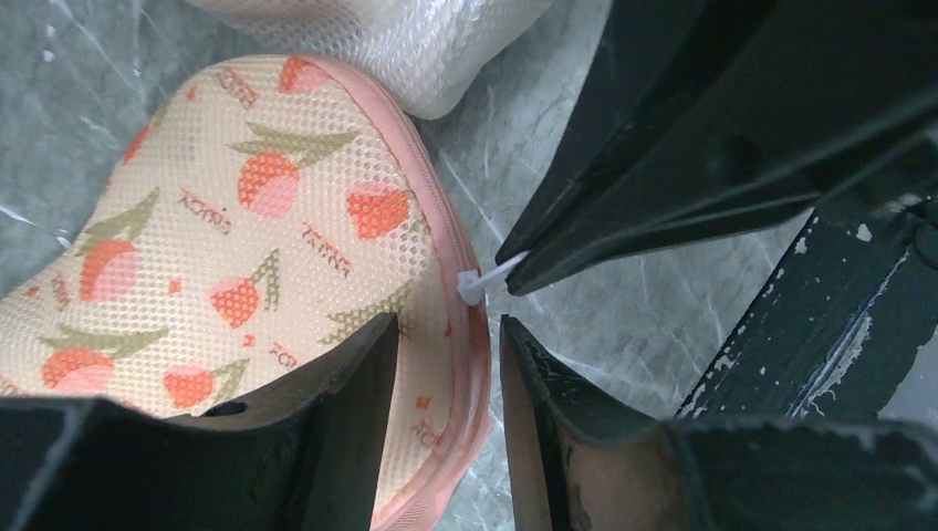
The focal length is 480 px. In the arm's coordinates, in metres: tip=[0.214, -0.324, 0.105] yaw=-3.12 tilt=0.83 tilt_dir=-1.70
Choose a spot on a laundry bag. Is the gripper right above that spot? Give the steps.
Laundry bag: at (271, 231)
Going straight down, the gripper lands at: (448, 324)
Error right in the picture ≈ -0.058 m
Error up in the picture ≈ 0.028 m
Picture right, in the arm's axes = (cos(yaw), sin(yaw)) = (cos(-3.12), sin(-3.12)) = (-1.000, -0.022)
Picture up, in the arm's axes = (-sin(yaw), cos(yaw)) = (0.022, -1.000)
Move = error right × picture right + error up × picture up = -0.058 × (-1.000, -0.022) + 0.028 × (0.022, -1.000) = (0.059, -0.027) m
Goal = tip + move = (0.214, -0.324) + (0.059, -0.027) = (0.273, -0.351) m
Length of the move = √(0.059² + (-0.027)²) = 0.065 m
Lined up (within 0.02 m)? 0.065 ≥ 0.02, so no
